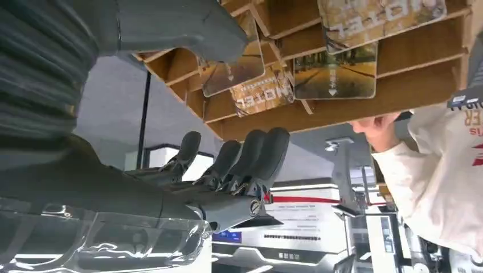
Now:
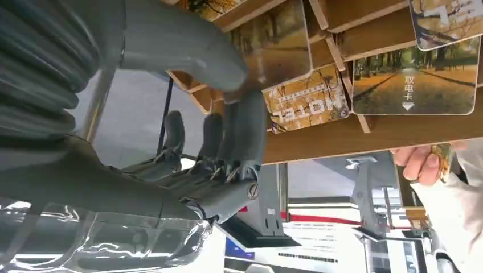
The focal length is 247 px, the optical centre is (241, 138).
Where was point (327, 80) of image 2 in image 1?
[276, 73]
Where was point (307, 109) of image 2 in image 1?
[263, 96]
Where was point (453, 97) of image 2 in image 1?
[361, 85]
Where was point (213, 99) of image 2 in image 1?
[188, 91]
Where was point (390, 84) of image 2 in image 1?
[320, 76]
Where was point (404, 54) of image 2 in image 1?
[328, 53]
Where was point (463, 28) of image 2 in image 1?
[351, 40]
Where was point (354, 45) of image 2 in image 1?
[289, 48]
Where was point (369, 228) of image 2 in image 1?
[348, 206]
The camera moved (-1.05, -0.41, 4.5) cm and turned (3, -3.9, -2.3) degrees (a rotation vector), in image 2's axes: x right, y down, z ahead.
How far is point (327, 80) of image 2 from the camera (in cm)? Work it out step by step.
Same point in image 1: (276, 73)
Lens distortion: small
With the camera's turn undone = (276, 73) rotated by (-3, 3.9, 2.3) degrees = (295, 88)
Disparity in x = 295 − 327 = -32 px
Pixels from centre = 295 − 241 = 54 px
Depth = (focal length × move right − pixels from centre × move ahead) / disparity = (247 × (-1.05) − 54 × 4.5) / (-32) = (-259.35 − 243) / (-32) = -502.35 / (-32) = 15.7 cm
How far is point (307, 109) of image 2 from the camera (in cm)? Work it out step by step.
Same point in image 1: (263, 96)
Lens distortion: small
With the camera's turn undone = (263, 96) rotated by (-3, 3.9, 2.3) degrees = (281, 110)
Disparity in x = 281 − 307 = -26 px
Pixels from centre = 281 − 241 = 40 px
Depth = (focal length × move right − pixels from centre × move ahead) / disparity = (247 × (-1.05) − 40 × 4.5) / (-26) = (-259.35 − 180) / (-26) = -439.35 / (-26) = 16.9 cm
